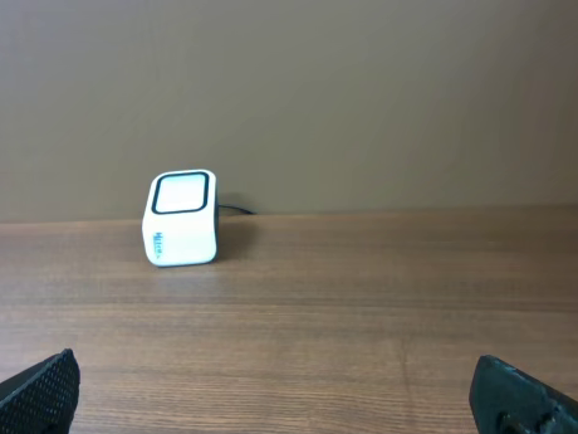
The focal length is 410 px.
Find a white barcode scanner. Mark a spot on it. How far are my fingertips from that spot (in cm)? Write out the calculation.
Where the fingertips would meet: at (274, 375), depth ≈ 9.5 cm
White barcode scanner: at (180, 220), depth ≈ 50.1 cm
Forward = object depth - fingertip depth = 50.1 - 9.5 = 40.6 cm
Right of the fingertips ≈ -11.6 cm
Down from the fingertips ≈ -4.0 cm
Distance = √(forward² + right² + down²) = √(40.6² + (-11.6)² + (-4.0)²) = 42.4 cm
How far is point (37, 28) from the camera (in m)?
0.552
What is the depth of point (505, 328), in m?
0.372
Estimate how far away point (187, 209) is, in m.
0.516
